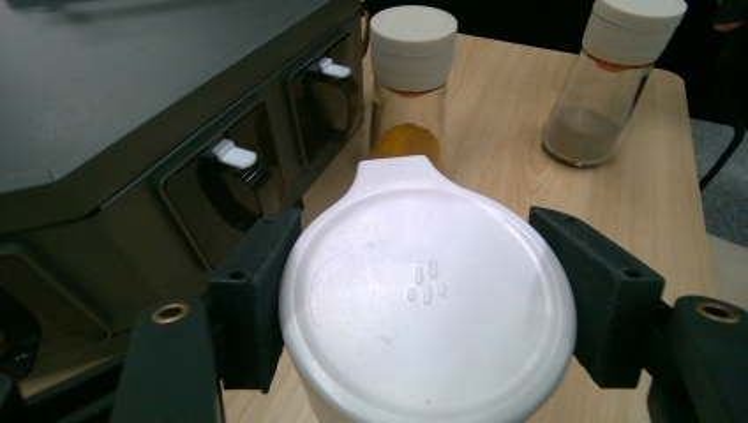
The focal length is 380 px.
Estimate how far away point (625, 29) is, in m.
0.32
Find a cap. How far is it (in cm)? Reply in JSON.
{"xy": [632, 25], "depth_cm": 31.2}
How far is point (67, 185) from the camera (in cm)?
17.5
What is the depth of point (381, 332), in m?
0.08
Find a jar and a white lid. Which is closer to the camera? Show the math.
Jar: at (413, 30), depth ≈ 28.2 cm
White lid: at (429, 318), depth ≈ 7.9 cm
Comparison: 7.9 < 28.2
Closer to the camera: white lid
